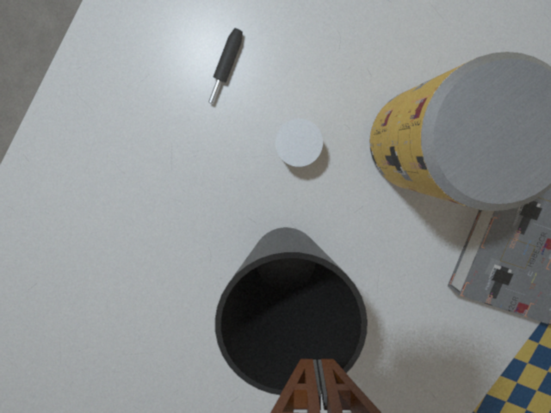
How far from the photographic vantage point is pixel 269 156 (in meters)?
0.285

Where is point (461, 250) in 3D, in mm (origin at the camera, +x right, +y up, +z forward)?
(146, -35, 294)

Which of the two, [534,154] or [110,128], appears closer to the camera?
[534,154]

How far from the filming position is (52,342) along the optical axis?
1.008ft

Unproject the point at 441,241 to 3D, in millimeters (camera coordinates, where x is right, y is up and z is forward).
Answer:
(129, -27, 294)

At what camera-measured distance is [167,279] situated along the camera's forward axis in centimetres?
29.9

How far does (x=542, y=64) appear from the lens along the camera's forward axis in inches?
6.73

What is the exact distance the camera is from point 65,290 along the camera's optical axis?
30.1 cm

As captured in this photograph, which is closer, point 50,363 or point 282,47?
point 282,47

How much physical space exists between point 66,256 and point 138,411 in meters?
0.143

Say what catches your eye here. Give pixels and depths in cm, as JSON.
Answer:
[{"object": "cup", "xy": [288, 311], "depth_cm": 26.2}, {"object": "can", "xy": [471, 133], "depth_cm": 17.4}, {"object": "plug", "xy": [226, 61], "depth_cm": 26.5}]

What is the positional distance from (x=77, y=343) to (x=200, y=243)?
0.436 feet

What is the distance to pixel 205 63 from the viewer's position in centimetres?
27.5

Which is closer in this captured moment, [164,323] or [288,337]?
[288,337]

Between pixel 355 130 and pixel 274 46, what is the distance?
86mm

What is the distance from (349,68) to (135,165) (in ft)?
0.578

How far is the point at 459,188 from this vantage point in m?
0.177

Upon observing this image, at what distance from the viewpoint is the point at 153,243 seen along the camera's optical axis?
295 millimetres
